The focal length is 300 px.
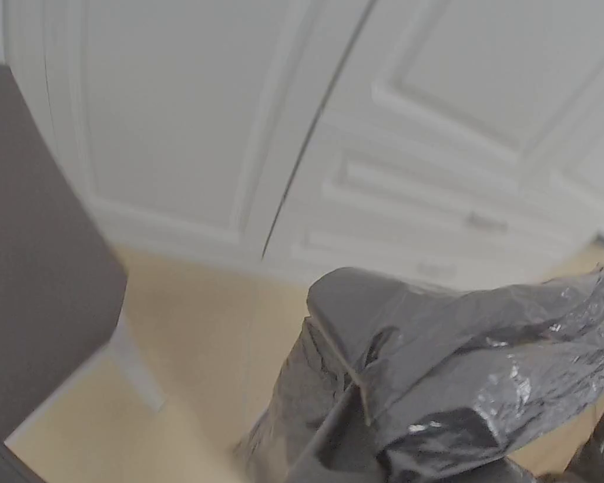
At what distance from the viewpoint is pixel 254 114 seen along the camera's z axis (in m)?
0.398

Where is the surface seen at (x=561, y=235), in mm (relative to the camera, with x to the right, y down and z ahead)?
(642, 6, 582)

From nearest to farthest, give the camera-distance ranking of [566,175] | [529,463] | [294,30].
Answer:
[294,30] < [566,175] < [529,463]

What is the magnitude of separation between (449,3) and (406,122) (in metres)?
0.172

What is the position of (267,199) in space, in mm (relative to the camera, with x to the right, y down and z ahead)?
(-59, -70, 526)

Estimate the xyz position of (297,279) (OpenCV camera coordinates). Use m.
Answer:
(-0.013, 0.089, 0.740)

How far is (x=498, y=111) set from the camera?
0.353 metres

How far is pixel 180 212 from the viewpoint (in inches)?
22.26

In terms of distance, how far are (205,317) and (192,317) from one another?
0.085 feet

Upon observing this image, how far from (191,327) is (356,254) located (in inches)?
14.55

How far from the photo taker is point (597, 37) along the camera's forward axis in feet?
0.734

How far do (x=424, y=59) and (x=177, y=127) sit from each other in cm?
34.9

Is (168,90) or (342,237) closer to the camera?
(168,90)

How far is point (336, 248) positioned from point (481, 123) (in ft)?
1.224

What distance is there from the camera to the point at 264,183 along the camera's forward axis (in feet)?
1.631

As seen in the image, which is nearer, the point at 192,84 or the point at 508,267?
the point at 192,84

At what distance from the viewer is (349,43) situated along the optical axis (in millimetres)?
308

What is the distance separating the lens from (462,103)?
1.154ft

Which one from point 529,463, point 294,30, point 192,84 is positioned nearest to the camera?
point 294,30

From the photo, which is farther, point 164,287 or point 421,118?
point 164,287

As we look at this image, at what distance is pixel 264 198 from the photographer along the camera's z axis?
0.524m

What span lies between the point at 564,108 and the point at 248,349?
73.3 centimetres

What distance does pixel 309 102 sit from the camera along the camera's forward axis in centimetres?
37.8
